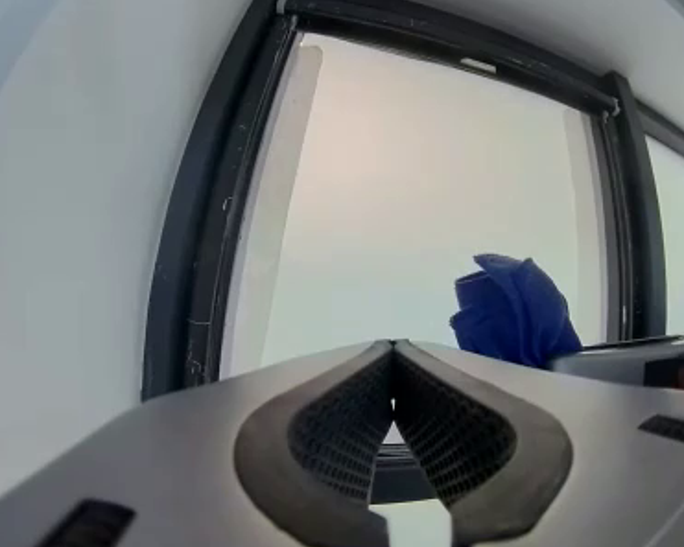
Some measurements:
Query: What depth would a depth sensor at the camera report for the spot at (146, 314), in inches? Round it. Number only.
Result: 13
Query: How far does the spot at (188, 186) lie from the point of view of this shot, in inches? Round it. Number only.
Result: 13
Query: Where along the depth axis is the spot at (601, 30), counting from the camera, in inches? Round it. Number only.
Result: 12
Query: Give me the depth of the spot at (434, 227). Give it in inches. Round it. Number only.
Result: 19
